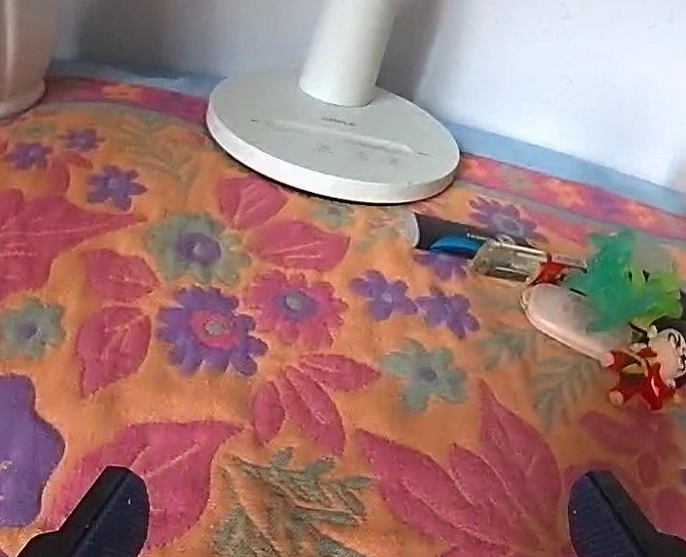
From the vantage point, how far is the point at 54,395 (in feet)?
0.528

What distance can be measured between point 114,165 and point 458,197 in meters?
0.192

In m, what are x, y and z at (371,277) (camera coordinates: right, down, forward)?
(0.012, 0.000, 0.251)

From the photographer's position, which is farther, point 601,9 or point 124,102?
point 601,9

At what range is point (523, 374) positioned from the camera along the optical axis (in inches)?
8.89

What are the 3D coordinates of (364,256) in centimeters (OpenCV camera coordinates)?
(1.0, -1.0, 26.2)

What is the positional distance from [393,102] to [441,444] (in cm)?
27.0

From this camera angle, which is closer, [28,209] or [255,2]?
[28,209]

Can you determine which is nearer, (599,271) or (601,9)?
(599,271)

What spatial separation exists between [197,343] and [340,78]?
0.727 feet

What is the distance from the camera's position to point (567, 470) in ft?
0.623

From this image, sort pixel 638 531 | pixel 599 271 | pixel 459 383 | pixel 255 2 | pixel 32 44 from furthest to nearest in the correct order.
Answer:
1. pixel 255 2
2. pixel 32 44
3. pixel 599 271
4. pixel 459 383
5. pixel 638 531

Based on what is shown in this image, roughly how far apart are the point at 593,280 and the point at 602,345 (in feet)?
0.097

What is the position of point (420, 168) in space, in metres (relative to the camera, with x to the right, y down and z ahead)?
(0.043, -0.061, 0.319)

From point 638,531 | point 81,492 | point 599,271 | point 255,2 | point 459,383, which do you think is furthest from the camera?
point 255,2

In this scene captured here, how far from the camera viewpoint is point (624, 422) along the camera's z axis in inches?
8.56

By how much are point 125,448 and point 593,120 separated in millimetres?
473

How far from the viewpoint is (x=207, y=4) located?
395mm

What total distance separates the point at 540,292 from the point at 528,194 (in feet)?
0.398

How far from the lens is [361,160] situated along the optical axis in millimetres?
309

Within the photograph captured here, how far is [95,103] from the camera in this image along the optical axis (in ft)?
1.037

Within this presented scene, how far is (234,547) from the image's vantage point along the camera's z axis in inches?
5.54

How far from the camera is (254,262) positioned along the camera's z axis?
0.239 meters
